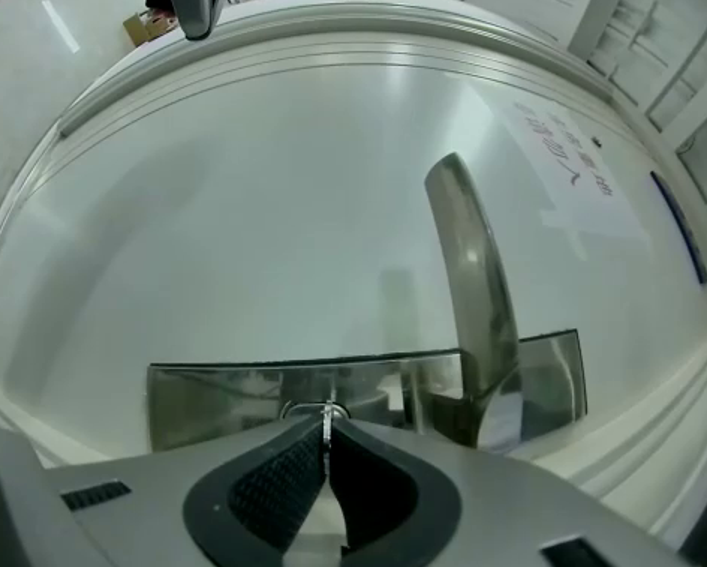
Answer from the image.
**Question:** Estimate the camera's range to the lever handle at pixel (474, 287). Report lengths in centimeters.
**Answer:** Somewhere near 8.5 centimeters.

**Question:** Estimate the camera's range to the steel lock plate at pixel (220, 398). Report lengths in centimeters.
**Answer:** Somewhere near 11.6 centimeters.

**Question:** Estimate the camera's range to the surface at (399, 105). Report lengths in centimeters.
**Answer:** Somewhere near 24.3 centimeters.

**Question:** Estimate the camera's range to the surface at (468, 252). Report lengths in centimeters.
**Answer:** Somewhere near 8.9 centimeters.

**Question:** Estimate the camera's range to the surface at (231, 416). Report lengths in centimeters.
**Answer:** Somewhere near 11.1 centimeters.

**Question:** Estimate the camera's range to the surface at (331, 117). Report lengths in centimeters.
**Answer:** Somewhere near 22.8 centimeters.

